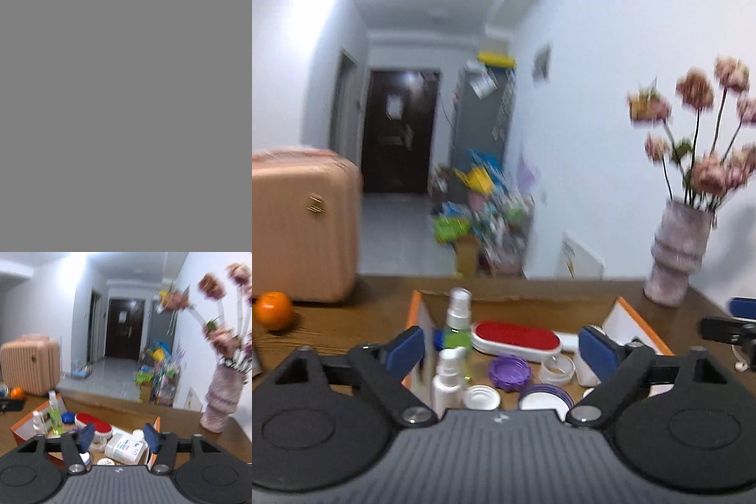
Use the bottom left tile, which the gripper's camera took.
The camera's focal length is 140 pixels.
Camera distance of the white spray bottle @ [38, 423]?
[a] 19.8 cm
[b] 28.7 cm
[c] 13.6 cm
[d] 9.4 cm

b

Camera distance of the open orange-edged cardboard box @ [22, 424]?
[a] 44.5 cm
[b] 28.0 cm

b

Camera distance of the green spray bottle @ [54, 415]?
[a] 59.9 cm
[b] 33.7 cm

b

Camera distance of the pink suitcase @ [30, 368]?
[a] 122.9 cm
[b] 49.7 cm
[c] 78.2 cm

b

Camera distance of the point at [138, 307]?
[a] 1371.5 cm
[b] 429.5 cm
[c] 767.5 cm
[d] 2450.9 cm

b

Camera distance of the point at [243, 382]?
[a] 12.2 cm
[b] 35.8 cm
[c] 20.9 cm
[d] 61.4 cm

b

